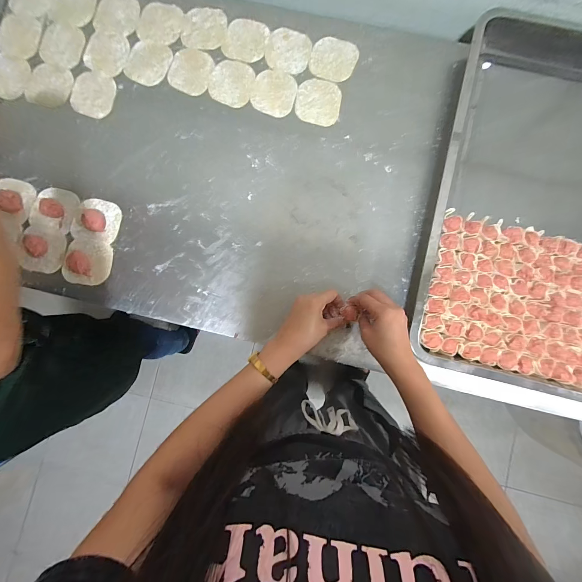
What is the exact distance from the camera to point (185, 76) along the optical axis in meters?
0.508

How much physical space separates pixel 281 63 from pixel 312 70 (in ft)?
0.189

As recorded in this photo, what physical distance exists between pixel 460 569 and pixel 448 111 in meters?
0.617

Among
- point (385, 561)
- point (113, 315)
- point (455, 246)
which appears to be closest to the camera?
point (385, 561)

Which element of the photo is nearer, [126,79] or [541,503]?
[126,79]

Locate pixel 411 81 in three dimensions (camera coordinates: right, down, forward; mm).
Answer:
(216, -378, 505)

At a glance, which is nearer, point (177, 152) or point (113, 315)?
point (177, 152)

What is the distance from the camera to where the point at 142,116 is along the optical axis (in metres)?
0.503

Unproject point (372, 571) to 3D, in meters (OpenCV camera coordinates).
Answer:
(0.045, 0.153, 0.153)

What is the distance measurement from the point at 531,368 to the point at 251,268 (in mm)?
470

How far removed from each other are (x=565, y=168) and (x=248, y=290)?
679mm

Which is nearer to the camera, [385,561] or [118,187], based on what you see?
[385,561]

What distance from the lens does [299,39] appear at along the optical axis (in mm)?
507

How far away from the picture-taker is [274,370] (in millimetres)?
385

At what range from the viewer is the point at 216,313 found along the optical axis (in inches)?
18.87

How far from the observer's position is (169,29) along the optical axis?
1.674 feet

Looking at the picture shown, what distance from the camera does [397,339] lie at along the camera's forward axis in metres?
0.374

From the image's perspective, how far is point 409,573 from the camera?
153 mm

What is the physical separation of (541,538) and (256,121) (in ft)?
6.553

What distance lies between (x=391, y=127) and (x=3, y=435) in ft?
2.712

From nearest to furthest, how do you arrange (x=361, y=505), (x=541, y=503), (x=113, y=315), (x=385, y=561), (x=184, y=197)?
(x=385, y=561), (x=361, y=505), (x=184, y=197), (x=113, y=315), (x=541, y=503)

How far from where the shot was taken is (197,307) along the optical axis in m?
0.479

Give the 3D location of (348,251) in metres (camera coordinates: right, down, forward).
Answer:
(0.100, -0.069, 0.484)
